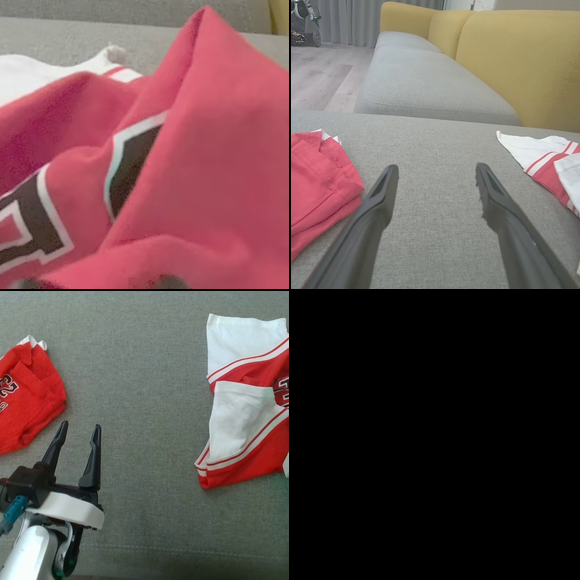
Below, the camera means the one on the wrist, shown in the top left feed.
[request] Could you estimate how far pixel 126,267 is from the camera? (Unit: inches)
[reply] approx. 4.0 in
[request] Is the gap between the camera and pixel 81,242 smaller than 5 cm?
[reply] nope
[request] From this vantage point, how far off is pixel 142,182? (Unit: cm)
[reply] approx. 11.6 cm
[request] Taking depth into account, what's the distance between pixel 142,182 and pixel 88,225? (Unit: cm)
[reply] approx. 1.7 cm
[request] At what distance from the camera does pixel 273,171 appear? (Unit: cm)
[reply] approx. 13.3 cm
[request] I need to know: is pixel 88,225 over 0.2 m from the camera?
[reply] nope
